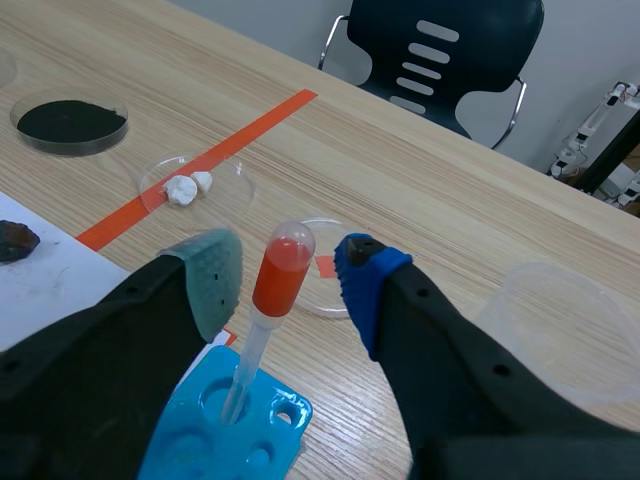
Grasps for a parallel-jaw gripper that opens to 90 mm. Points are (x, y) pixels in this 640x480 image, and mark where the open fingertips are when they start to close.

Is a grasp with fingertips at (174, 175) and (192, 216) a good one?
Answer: Yes

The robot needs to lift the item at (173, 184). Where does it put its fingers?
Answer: [[169, 170], [192, 223]]

